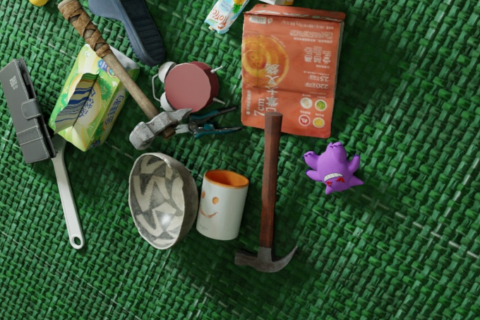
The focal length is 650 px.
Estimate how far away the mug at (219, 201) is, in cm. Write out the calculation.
Opposite edges: (229, 170), (215, 239)
Actual span ≈ 12.9 cm
Span in pixels = sqrt((229 - 215)^2 + (239 - 170)^2) = 70 px
Depth = focal length * actual span / span in pixels = 650 * 12.9 / 70 = 119.8 cm
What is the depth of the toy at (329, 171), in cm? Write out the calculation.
Opposite edges: (306, 173), (359, 160)
Actual span ≈ 9.5 cm
Span in pixels = sqrt((359 - 306)^2 + (173 - 160)^2) = 55 px
Depth = focal length * actual span / span in pixels = 650 * 9.5 / 55 = 112.3 cm
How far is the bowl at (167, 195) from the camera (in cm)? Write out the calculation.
Opposite edges: (161, 153), (161, 249)
Actual span ≈ 18.1 cm
Span in pixels = 249 - 153 = 96 px
Depth = focal length * actual span / span in pixels = 650 * 18.1 / 96 = 122.6 cm
